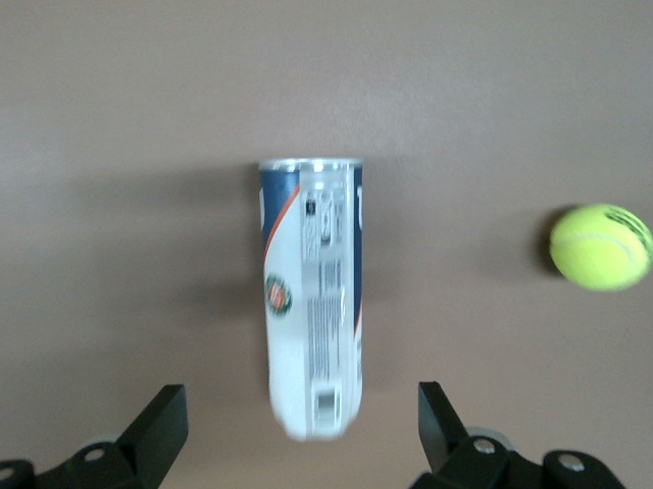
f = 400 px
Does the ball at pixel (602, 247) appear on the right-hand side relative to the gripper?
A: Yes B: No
A: Yes
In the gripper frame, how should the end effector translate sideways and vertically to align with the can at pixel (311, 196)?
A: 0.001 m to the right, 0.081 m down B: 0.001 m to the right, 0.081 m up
B: 0.001 m to the right, 0.081 m up
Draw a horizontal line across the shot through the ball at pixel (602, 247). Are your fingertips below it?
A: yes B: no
A: yes
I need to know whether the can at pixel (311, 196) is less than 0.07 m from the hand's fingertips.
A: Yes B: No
B: No
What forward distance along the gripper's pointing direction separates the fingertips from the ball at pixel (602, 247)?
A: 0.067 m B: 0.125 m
B: 0.125 m
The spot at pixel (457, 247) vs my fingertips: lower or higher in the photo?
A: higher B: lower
A: higher
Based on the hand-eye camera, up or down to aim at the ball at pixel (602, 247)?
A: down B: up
B: up
